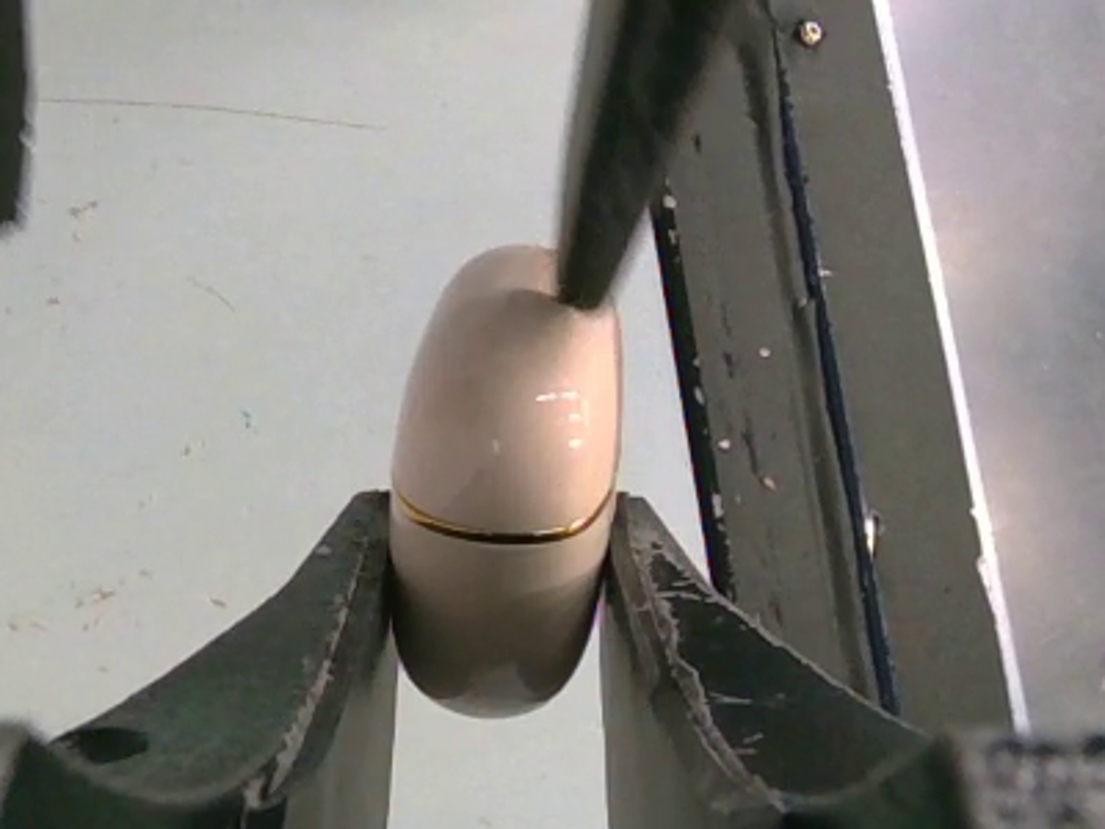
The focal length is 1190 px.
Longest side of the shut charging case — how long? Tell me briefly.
50 mm end to end.

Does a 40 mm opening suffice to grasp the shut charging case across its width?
yes

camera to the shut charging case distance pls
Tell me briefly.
The camera is 113 mm from the shut charging case.

